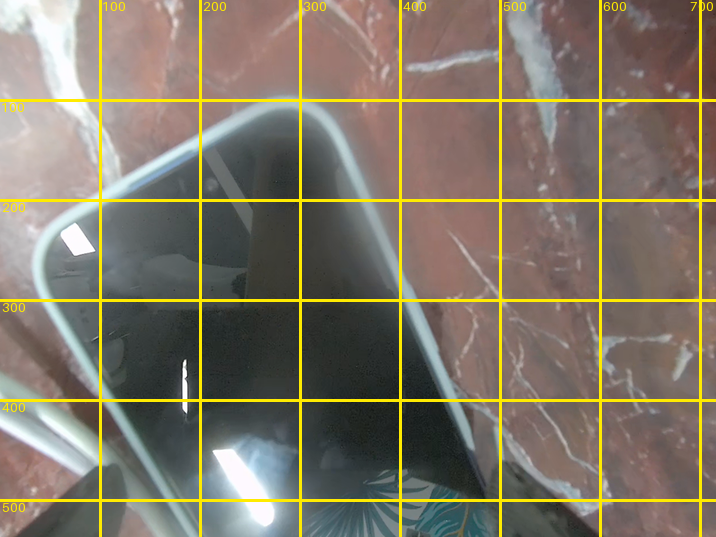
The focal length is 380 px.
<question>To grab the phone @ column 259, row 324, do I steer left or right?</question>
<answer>Left.</answer>
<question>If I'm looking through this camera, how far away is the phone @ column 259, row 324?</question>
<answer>Approx. 9.8 cm.</answer>
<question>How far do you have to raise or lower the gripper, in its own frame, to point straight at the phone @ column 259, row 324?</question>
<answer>Up 3.0 cm.</answer>
